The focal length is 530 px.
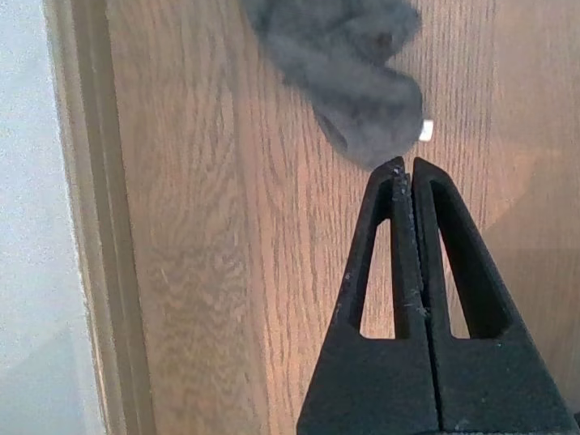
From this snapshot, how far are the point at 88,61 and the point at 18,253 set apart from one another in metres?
0.178

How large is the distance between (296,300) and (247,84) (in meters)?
0.228

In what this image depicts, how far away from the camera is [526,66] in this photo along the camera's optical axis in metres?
0.479

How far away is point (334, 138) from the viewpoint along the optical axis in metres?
0.515

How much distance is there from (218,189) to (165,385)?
23.4 cm

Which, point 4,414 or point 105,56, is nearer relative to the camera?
point 4,414

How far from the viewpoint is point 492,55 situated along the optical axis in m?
0.480

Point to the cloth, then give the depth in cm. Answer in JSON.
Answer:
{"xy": [334, 47], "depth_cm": 47.4}

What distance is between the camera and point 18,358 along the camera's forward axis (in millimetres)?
439

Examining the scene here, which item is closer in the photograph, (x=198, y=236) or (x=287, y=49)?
(x=287, y=49)

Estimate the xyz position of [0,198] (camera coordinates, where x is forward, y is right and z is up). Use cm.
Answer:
(41.1, -20.6, 1.4)

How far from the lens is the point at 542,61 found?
0.475 metres

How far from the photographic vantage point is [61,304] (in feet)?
1.599

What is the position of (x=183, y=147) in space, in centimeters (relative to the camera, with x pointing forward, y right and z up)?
(54.1, -10.3, 7.0)

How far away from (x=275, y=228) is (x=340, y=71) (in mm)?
172

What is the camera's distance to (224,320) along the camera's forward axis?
585 millimetres

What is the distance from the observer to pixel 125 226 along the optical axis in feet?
1.840
